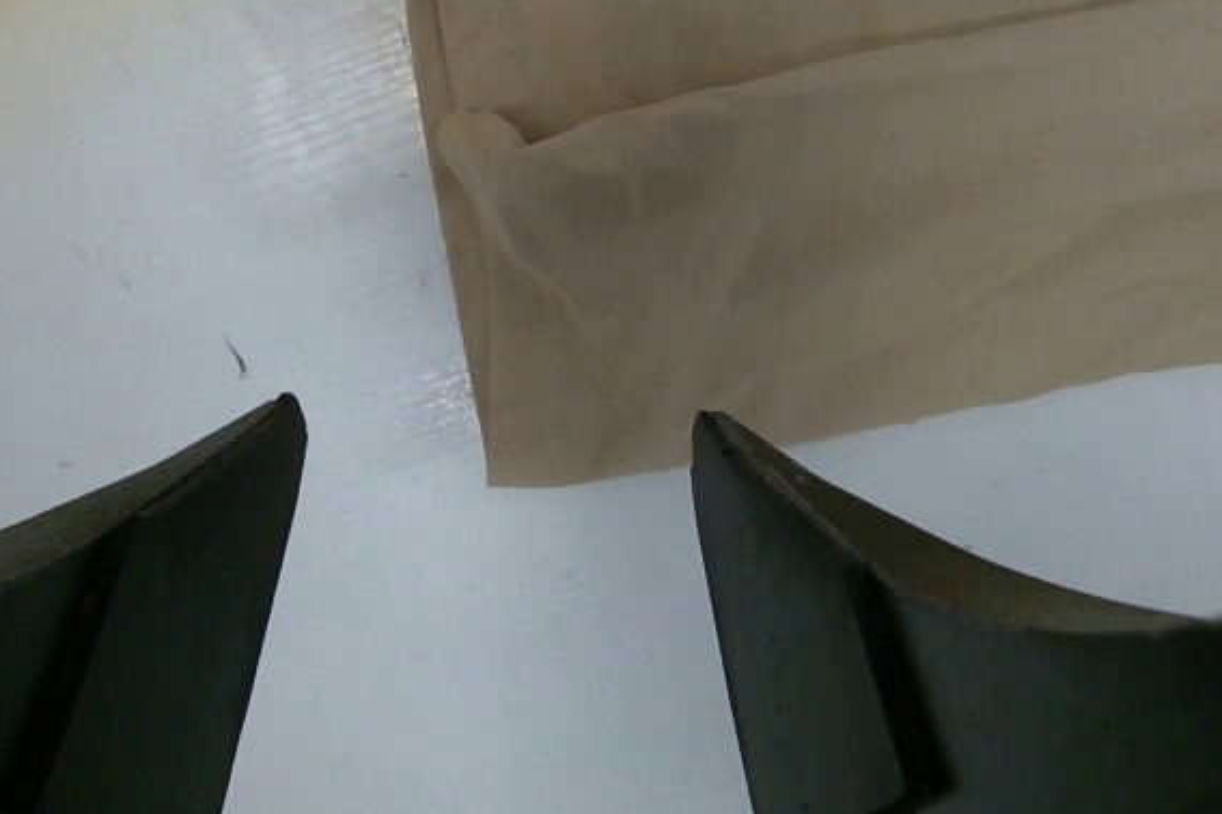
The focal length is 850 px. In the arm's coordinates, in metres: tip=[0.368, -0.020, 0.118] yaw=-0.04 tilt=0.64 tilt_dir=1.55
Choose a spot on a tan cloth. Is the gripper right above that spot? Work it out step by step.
Tan cloth: at (822, 104)
Where the gripper would land: (516, 308)
Error right in the image ≈ 0.084 m
Error up in the image ≈ 0.058 m
Image right, in the arm's axes = (cos(yaw), sin(yaw)) = (cos(-0.04), sin(-0.04)) = (0.999, -0.040)
Image up, in the arm's axes = (-sin(yaw), cos(yaw)) = (0.040, 0.999)
Move = error right · image right + error up · image up = 0.084 · (0.999, -0.040) + 0.058 · (0.040, 0.999) = (0.086, 0.055) m
Target = tip + move = (0.368, -0.020) + (0.086, 0.055) = (0.454, 0.035) m
Length of the move = √(0.086² + 0.055²) = 0.102 m
Lined up (within 0.02 m)? 0.102 ≥ 0.02, so no
